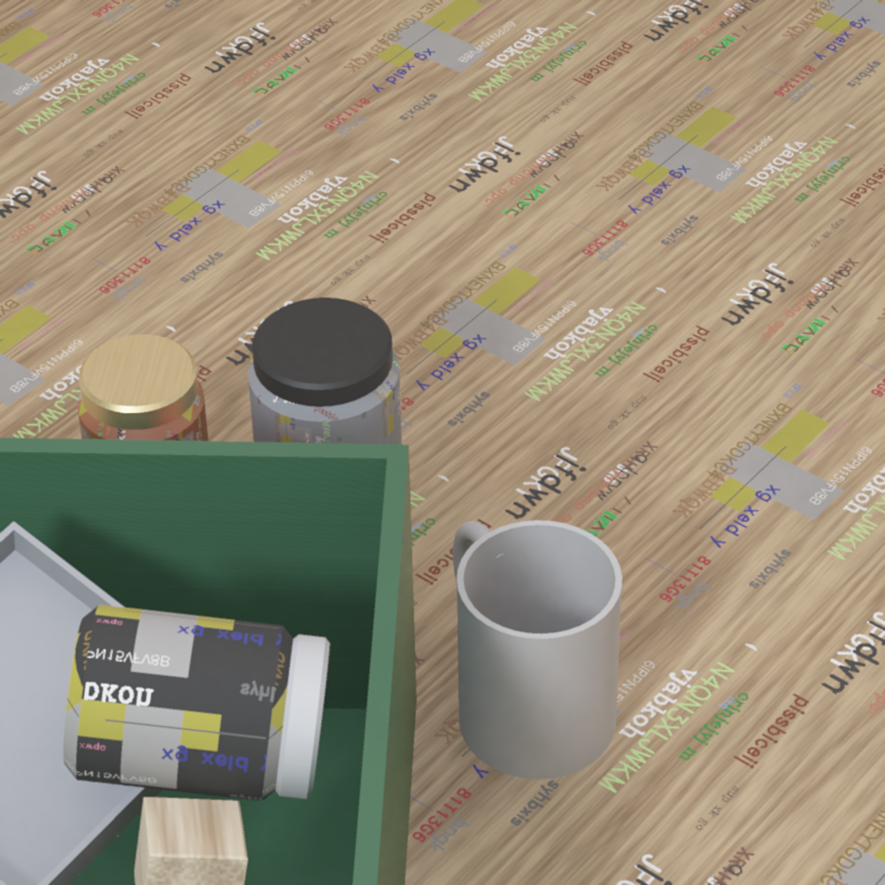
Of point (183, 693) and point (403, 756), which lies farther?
point (403, 756)

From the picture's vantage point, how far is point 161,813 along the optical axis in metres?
1.130

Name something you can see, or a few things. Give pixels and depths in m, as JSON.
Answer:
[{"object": "jar", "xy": [194, 704], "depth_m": 1.127}, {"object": "mug", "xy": [536, 678], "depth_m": 1.288}]

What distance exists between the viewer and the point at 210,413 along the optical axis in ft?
5.012

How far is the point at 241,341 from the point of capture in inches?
61.86

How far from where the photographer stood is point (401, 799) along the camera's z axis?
4.087ft

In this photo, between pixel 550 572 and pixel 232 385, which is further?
pixel 232 385

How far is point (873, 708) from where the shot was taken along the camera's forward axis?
4.480 ft

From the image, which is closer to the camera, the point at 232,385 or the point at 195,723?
the point at 195,723

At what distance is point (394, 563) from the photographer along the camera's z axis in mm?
1204

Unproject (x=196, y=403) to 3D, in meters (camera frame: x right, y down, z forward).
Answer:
(-0.119, -0.019, 1.367)

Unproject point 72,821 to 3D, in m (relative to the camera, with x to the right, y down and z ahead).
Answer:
(-0.155, 0.158, 1.179)

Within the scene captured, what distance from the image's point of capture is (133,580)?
1.311 meters

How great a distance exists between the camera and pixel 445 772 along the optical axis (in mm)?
1340

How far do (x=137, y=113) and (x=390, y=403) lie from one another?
0.417m

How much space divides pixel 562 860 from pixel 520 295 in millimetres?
406

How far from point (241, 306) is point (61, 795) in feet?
1.536

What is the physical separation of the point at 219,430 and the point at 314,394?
166 millimetres
